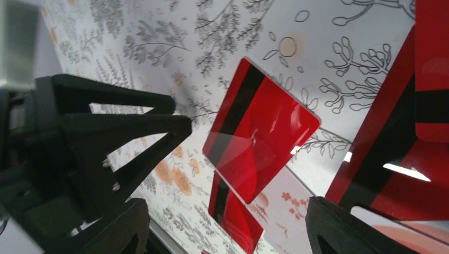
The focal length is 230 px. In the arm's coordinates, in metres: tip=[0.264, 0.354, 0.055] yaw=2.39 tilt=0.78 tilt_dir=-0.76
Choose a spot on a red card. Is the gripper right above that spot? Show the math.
Red card: pixel (264, 126)
Spot straight below the gripper: (290, 165)
Gap right in the picture ≈ -0.018 m
Gap up in the picture ≈ 0.018 m
Picture right, in the arm's axes = (cos(yaw), sin(yaw)) = (cos(2.39), sin(2.39)) = (-0.731, 0.683)
Picture up, in the arm's axes = (-sin(yaw), cos(yaw)) = (-0.683, -0.731)
Move = gap right * picture right + gap up * picture up = -0.018 * (-0.731, 0.683) + 0.018 * (-0.683, -0.731) = (0.001, -0.025) m
Goal = tip + move = (0.264, 0.354) + (0.001, -0.025) = (0.265, 0.329) m
Length of the move = sqrt(0.001^2 + (-0.025)^2) = 0.025 m
Lined up (within 0.02 m)? 0.025 >= 0.02, so no
